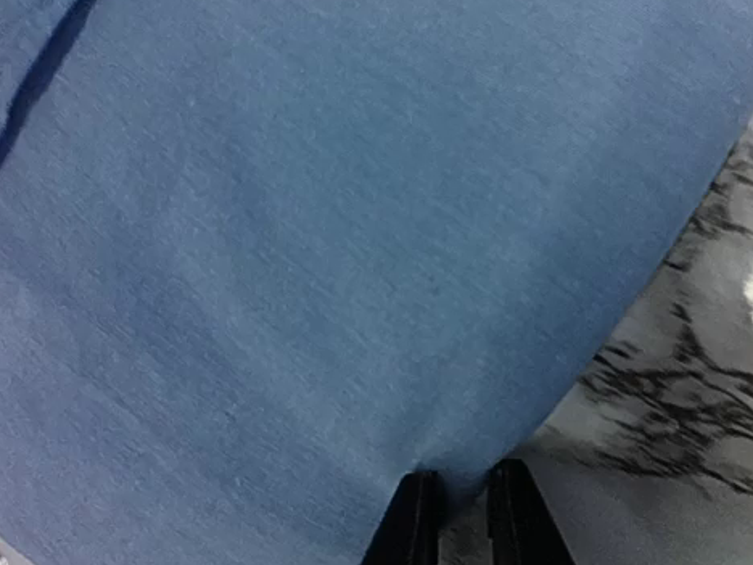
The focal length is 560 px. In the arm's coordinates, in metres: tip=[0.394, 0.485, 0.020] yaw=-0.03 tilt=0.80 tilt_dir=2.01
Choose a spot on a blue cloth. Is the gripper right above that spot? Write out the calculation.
Blue cloth: pixel (383, 107)
Going straight down, the gripper lands at: (463, 494)
Error right in the image ~ -0.010 m
Error up in the image ~ 0.075 m
Image right, in the arm's axes = (cos(yaw), sin(yaw)) = (cos(-0.03), sin(-0.03)) = (1.000, -0.030)
Image up, in the arm's axes = (-sin(yaw), cos(yaw)) = (0.030, 1.000)
Move = error right * image right + error up * image up = -0.010 * (1.000, -0.030) + 0.075 * (0.030, 1.000) = (-0.008, 0.075) m
Goal = tip + move = (0.394, 0.485) + (-0.008, 0.075) = (0.386, 0.560) m
Distance to move = sqrt((-0.008)**2 + 0.075**2) = 0.075 m
Lined up (within 0.02 m)? 0.075 >= 0.02, so no
